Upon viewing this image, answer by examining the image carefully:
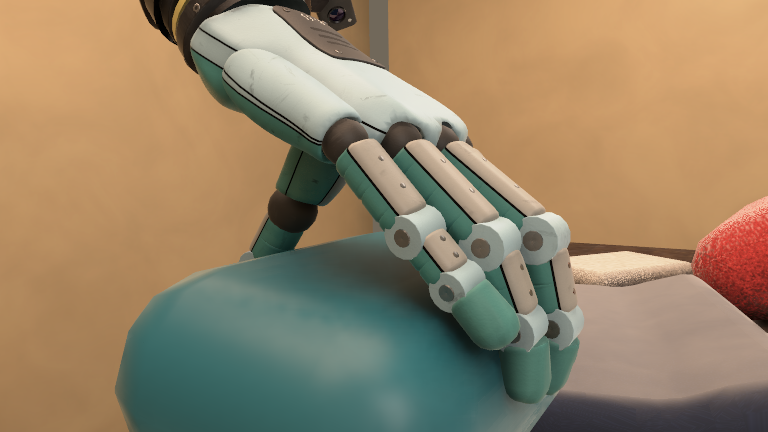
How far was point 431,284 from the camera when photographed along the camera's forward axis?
0.531ft

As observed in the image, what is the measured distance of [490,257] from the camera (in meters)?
0.166

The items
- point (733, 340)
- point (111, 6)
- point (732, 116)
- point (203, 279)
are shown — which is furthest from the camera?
point (732, 116)

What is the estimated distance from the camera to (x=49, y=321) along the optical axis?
5.274 feet

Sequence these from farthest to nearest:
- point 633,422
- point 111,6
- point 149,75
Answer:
point 149,75
point 111,6
point 633,422

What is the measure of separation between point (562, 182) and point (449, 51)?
0.815 metres

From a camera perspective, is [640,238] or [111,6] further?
[640,238]

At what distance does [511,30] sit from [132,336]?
2.502 m

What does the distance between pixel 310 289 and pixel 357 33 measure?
2852 mm

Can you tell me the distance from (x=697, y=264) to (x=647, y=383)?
1.643 ft

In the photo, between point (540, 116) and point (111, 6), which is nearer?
point (111, 6)

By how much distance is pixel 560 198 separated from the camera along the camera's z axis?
7.858 ft

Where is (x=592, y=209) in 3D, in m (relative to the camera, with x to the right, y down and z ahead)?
(0.880, -0.027, 2.329)

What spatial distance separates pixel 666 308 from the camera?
70.5 centimetres

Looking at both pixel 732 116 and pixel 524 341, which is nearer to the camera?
pixel 524 341

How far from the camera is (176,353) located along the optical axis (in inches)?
6.63

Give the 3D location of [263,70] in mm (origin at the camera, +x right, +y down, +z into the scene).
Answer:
(-41, -50, 189)

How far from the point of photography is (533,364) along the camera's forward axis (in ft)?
0.543

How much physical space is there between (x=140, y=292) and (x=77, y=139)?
21.07 inches

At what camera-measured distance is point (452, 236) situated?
17.3 centimetres

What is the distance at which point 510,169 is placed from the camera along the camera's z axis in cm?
250.2

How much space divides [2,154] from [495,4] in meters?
1.978

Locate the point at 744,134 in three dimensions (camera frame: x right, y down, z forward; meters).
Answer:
(1.321, -0.299, 2.022)
